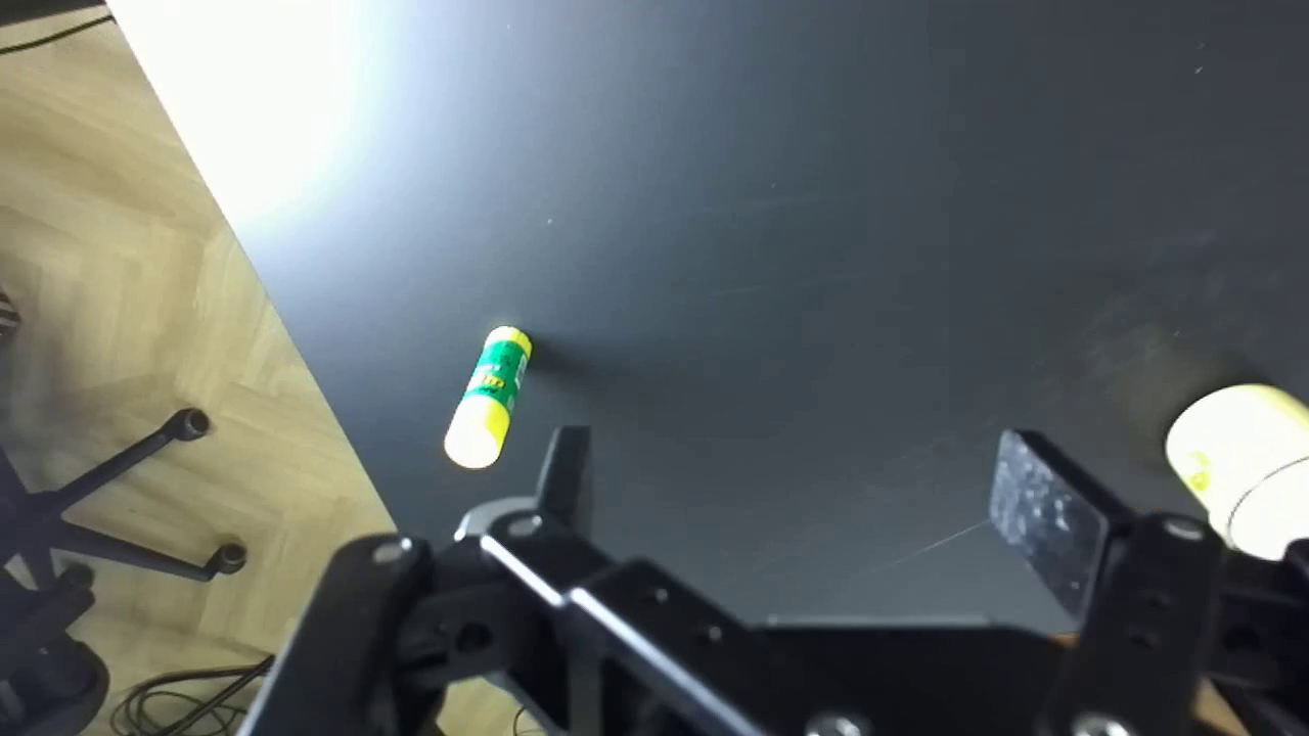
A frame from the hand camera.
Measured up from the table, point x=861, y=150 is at 0.000 metres.
